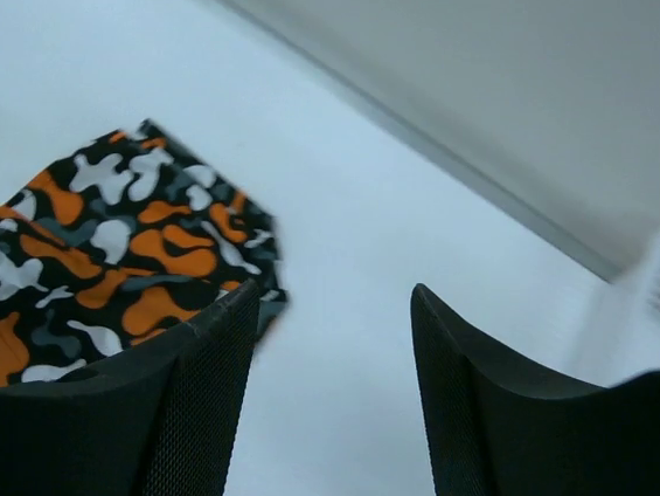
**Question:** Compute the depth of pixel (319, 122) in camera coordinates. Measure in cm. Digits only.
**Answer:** 46.8

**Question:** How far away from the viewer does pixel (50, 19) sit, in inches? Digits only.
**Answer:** 17.1

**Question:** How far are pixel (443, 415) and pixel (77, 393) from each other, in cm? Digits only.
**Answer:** 7.0

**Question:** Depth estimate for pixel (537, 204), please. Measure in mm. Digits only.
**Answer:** 491

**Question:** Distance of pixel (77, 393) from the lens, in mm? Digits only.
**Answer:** 63

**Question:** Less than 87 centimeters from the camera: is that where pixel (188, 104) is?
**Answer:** Yes

